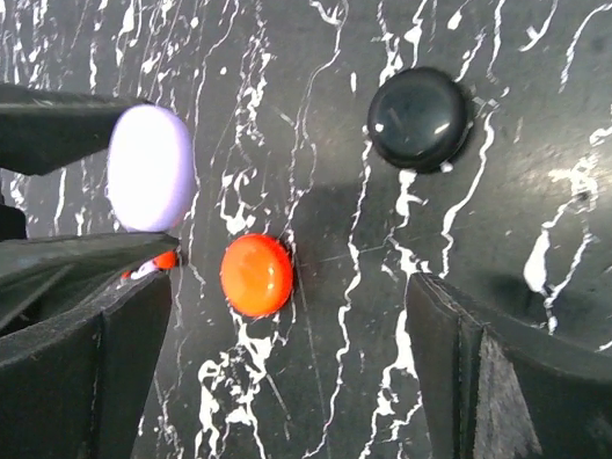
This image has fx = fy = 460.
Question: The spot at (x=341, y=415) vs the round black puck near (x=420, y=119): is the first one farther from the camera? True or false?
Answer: true

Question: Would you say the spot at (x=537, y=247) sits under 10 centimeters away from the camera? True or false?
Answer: false

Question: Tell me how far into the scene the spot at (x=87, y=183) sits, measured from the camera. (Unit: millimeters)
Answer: The depth is 403 millimeters.

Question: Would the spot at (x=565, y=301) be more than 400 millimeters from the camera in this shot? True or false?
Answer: false

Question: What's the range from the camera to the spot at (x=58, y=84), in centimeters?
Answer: Roughly 43.0 centimeters.

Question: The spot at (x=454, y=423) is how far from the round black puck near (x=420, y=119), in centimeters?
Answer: Close to 14.1 centimeters.

